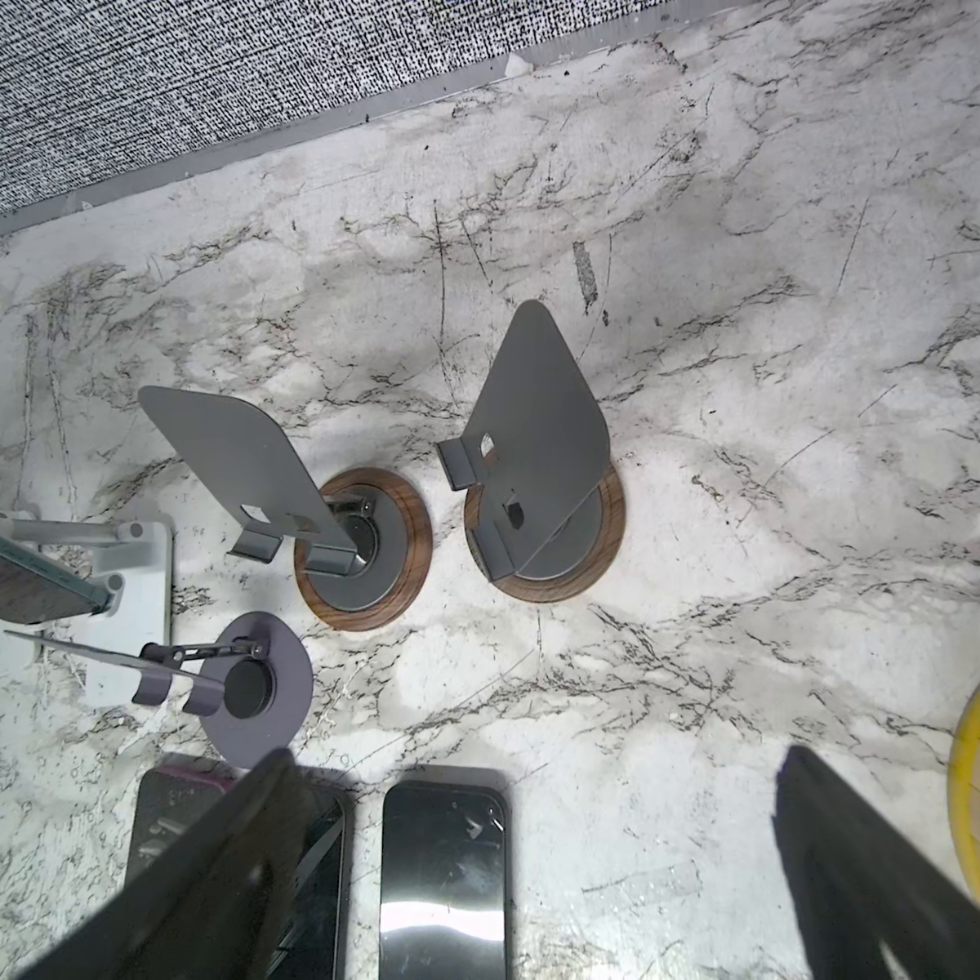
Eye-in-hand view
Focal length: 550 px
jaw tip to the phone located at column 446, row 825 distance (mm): 237
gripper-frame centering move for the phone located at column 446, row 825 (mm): 50 to the left, 198 down
